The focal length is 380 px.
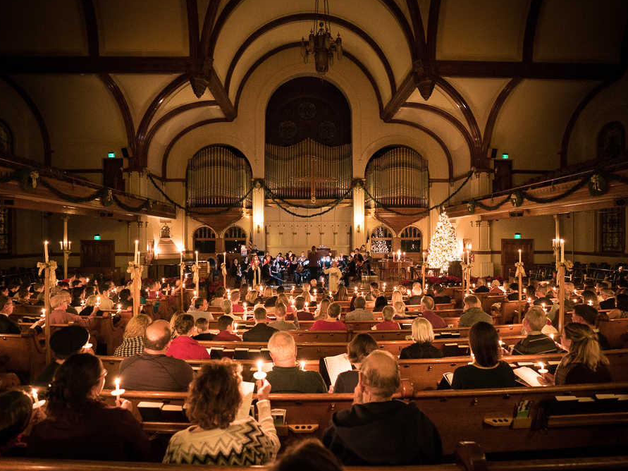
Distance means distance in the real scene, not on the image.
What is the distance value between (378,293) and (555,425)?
617 cm

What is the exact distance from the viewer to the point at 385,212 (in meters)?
19.0

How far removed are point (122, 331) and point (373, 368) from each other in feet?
18.6

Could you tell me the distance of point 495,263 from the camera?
17.3m

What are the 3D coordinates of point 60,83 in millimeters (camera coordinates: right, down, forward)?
(-9339, -5589, 14094)

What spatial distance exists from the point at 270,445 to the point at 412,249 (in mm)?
18348

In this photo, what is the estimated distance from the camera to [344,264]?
16407mm

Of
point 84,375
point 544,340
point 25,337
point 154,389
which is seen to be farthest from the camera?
point 25,337

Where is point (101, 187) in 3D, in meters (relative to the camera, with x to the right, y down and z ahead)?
(-6.78, -1.54, 12.22)

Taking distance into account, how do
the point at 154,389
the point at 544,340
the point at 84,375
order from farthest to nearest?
the point at 544,340
the point at 154,389
the point at 84,375

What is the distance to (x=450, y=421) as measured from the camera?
2.81 meters

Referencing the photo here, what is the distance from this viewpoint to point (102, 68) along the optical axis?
12900 millimetres

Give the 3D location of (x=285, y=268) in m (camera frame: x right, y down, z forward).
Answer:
(-1.25, 1.49, 16.88)

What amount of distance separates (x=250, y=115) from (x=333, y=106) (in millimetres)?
4413

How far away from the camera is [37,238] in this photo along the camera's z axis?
16.2 meters

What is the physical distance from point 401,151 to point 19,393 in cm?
1902

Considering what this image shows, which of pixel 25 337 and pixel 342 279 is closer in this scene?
pixel 25 337

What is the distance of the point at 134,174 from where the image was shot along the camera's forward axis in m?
16.1

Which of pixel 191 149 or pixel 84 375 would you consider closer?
pixel 84 375

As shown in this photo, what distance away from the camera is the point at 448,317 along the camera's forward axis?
7.29m

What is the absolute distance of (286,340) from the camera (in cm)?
290

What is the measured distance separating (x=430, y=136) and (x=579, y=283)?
31.4 ft

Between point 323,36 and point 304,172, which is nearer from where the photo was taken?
point 323,36
